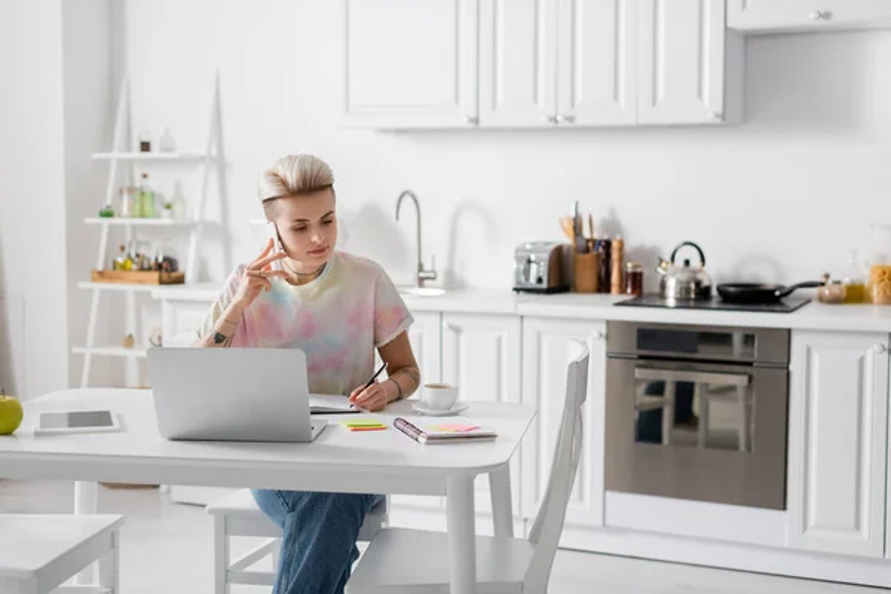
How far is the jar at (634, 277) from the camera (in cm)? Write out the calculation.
Edges: (634, 262), (634, 296)
Actual size ≈ 13.2 cm
Size in the image = 296 − 262 = 34 px
Focal length ≈ 1200 px
Distance from the camera = focal length × actual size / size in the image = 1200 × 13.2 / 34 = 465.9 cm
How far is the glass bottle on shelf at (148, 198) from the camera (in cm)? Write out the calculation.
Edges: (146, 173), (147, 218)
Actual size ≈ 20.2 cm
Size in the image = √((147 − 146)² + (218 − 173)²) = 45 px
Distance from the camera = focal length × actual size / size in the image = 1200 × 20.2 / 45 = 538.7 cm
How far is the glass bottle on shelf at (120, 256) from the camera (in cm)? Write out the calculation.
Edges: (120, 243), (118, 270)
Actual size ≈ 11.7 cm
Size in the image = √((120 − 118)² + (270 − 243)²) = 27 px
Distance from the camera = focal length × actual size / size in the image = 1200 × 11.7 / 27 = 520.0 cm
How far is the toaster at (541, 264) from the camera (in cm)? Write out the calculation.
Edges: (514, 266), (569, 266)
Actual size ≈ 21.3 cm
Size in the image = 569 − 514 = 55 px
Distance from the camera = focal length × actual size / size in the image = 1200 × 21.3 / 55 = 464.7 cm
